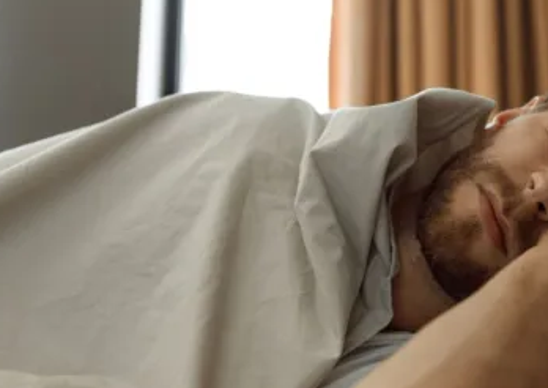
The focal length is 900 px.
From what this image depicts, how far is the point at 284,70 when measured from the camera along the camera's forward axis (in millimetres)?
2057

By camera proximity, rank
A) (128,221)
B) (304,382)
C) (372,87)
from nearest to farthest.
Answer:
(304,382), (128,221), (372,87)

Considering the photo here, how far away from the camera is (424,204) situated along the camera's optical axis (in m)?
0.99

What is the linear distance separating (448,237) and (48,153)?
41cm

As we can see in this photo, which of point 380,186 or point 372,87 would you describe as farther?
point 372,87

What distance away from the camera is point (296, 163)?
0.93 meters

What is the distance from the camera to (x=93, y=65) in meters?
1.80

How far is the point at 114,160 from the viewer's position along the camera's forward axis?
37.0 inches

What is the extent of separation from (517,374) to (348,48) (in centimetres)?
132

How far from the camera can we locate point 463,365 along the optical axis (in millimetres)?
580

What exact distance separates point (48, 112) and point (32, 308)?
1007 millimetres

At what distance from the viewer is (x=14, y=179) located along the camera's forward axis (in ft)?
2.88

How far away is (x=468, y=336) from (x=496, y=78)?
1217mm

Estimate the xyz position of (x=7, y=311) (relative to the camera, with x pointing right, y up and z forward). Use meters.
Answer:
(-0.23, -0.10, 0.82)

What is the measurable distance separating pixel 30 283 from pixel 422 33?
118cm

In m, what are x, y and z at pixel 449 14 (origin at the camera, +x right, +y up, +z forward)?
(0.36, 0.37, 1.81)

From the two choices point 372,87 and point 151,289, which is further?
point 372,87

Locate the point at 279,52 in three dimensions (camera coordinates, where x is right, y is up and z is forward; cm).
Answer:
(2, 32, 207)

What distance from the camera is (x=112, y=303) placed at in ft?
2.69

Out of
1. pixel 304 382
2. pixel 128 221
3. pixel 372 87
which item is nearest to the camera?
pixel 304 382

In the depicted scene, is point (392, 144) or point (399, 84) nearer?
point (392, 144)

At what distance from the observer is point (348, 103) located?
1.78 meters

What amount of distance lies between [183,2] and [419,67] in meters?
0.58
